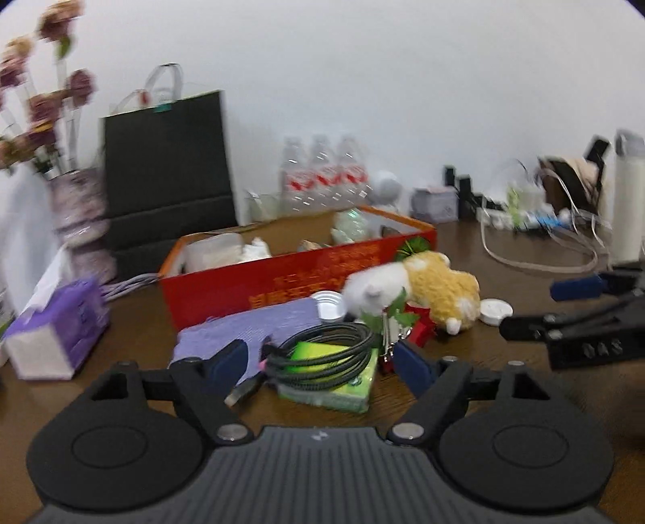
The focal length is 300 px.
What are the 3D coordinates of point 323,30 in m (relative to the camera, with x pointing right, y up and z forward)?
(0.005, 0.577, 0.554)

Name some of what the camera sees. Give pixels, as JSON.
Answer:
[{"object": "coiled cable", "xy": [322, 353]}]

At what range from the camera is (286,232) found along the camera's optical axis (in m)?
0.52

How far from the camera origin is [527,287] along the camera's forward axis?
323 millimetres

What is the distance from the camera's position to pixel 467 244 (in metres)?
0.52

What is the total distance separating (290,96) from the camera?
59.1cm

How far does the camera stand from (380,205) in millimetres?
683

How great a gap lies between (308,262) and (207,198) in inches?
11.63

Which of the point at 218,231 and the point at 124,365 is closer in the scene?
the point at 124,365

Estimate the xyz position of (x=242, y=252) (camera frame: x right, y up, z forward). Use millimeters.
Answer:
(-129, 28, 477)

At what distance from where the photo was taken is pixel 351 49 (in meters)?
0.59

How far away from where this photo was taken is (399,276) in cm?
28.6

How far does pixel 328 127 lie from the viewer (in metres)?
0.64

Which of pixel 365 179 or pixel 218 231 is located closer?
pixel 218 231

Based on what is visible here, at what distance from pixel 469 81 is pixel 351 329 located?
87.2cm

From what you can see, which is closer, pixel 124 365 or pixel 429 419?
pixel 429 419

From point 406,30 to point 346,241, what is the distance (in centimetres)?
64.1

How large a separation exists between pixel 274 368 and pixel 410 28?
2.890ft
